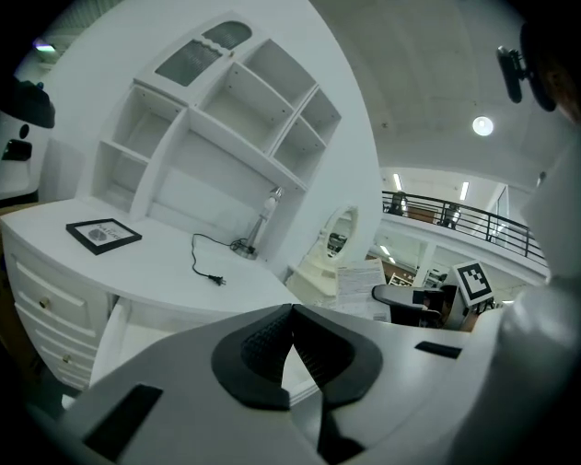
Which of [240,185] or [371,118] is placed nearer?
[240,185]

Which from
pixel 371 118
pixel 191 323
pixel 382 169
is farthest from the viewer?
pixel 382 169

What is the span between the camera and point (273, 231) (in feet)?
2.87

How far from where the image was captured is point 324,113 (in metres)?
0.80

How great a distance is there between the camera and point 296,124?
684 millimetres

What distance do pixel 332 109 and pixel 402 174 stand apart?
502.9cm

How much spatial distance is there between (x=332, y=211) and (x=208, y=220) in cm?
106.3

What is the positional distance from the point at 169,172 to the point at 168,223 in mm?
267

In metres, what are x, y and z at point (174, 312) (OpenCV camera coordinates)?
(-0.275, 0.188, 0.243)

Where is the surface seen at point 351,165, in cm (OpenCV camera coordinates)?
(62.1, -69.3, 128.3)

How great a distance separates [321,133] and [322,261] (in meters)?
1.13

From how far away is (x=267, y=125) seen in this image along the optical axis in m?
0.76

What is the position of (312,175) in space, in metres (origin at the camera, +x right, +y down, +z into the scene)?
(0.128, -0.334, 0.774)

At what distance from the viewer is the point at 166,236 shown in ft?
1.54

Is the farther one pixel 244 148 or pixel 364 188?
pixel 364 188

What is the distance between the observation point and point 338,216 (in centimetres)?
133.6

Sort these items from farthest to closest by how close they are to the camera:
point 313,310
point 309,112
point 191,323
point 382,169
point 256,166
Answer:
point 382,169, point 309,112, point 256,166, point 191,323, point 313,310

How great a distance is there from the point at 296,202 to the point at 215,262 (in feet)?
1.75

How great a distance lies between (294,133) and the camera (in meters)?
0.77

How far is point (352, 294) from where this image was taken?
0.22m

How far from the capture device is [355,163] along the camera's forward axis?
4.334 ft

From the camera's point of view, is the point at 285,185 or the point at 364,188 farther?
the point at 364,188

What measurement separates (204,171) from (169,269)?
0.57 m
